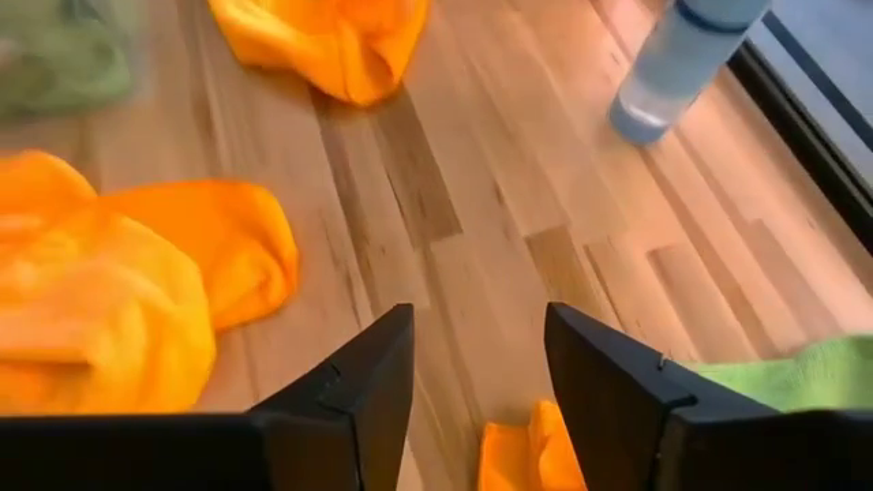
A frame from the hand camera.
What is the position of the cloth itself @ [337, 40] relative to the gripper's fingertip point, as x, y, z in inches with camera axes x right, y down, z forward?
-4.3, -8.1, 11.5
